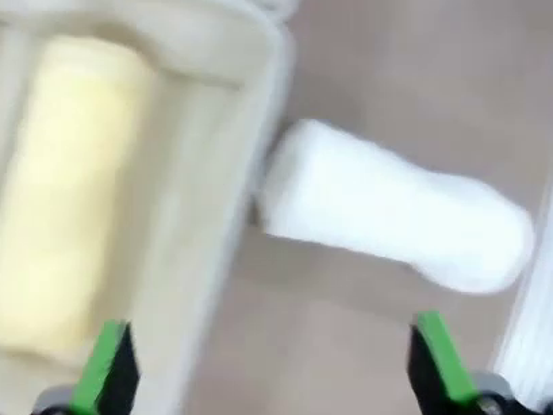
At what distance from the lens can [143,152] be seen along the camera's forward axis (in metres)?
0.356

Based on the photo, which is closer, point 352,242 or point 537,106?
point 352,242

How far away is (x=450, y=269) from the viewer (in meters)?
0.359

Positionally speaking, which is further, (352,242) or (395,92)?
(395,92)

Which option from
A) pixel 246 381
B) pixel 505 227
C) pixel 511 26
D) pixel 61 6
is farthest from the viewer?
pixel 511 26

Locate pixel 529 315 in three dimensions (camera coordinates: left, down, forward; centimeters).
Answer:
(-36.0, 15.6, 62.5)

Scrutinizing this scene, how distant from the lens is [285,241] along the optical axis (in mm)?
388

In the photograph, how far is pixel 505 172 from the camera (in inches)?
17.01

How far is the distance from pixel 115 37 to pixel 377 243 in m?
0.233

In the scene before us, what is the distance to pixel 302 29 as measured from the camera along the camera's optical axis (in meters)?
0.383

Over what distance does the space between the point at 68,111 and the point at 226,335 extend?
8.24 inches

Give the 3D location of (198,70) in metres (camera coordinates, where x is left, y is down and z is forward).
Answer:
(0.055, -0.095, 0.331)

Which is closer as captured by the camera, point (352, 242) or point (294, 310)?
point (352, 242)

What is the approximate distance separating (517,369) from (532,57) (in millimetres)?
438

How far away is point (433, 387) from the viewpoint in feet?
0.372

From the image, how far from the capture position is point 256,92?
262 millimetres

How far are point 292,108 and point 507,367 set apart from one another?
499 mm

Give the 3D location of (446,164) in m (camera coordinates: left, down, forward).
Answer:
(-0.151, -0.038, 0.417)

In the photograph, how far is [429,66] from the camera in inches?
16.11

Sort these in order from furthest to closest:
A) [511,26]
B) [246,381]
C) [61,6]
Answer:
[511,26]
[246,381]
[61,6]

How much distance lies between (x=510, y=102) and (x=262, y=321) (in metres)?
0.308

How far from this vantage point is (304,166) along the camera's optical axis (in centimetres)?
32.1
